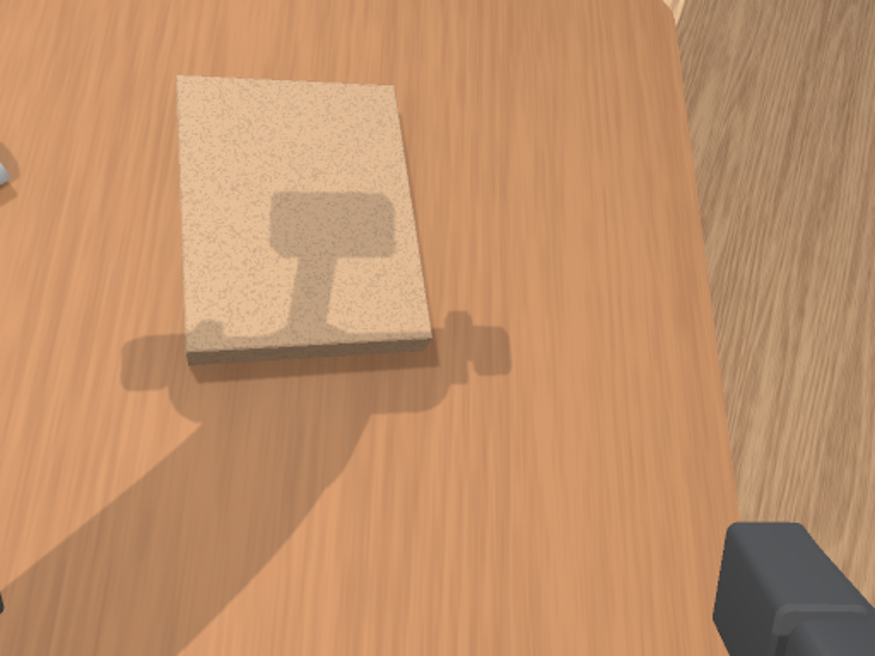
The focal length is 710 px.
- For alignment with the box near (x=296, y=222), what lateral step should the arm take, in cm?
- Just about 6.3 cm left.
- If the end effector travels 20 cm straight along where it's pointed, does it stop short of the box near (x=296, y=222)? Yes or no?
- Yes
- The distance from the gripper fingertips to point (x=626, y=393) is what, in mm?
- 311 mm from the fingertips.
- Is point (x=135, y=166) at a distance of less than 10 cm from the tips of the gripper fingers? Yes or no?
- No
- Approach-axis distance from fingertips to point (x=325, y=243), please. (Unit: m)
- 0.260 m more.
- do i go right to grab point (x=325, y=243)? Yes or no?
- No
